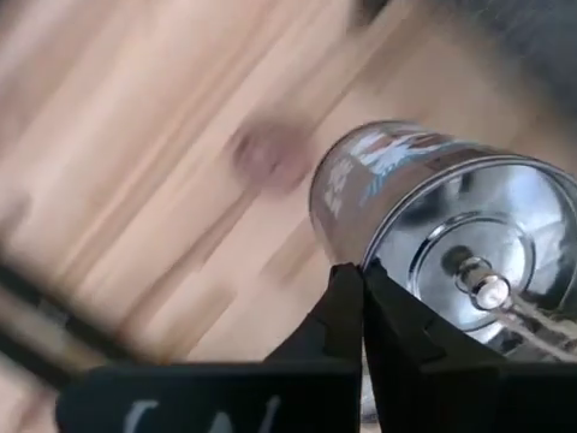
- distance camera to point x=144, y=319: 37 centimeters
- the silvery cup at x=457, y=235 camera depth: 12 centimeters
- measured depth of point x=445, y=203: 12 centimeters
- point x=66, y=52 observed depth: 33 centimeters
- camera depth of point x=338, y=381: 3 centimeters
- camera proximity point x=61, y=255 vs point x=536, y=249: point x=536, y=249
- point x=46, y=277 distance to camera: 37 centimeters
